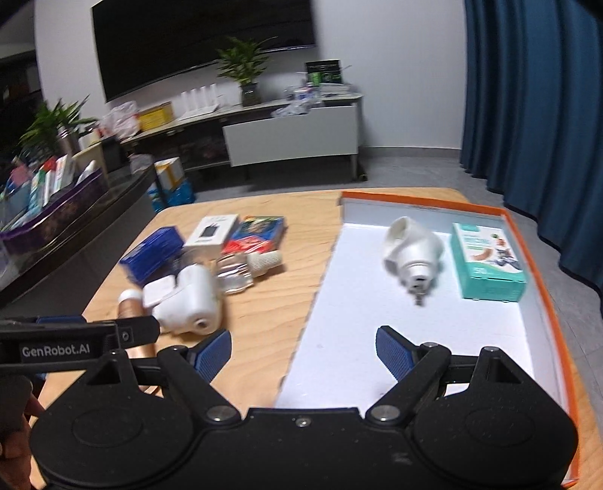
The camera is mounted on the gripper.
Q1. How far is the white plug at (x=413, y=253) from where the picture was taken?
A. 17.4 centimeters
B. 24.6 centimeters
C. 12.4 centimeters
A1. B

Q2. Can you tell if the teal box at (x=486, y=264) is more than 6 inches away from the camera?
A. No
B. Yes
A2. B

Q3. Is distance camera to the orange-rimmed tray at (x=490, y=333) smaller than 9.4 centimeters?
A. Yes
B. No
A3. B

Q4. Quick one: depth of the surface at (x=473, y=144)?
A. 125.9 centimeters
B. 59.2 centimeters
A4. A

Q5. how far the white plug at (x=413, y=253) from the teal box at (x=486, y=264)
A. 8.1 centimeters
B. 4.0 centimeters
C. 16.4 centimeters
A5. A

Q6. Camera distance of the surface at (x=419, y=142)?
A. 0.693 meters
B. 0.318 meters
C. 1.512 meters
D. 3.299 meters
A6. C

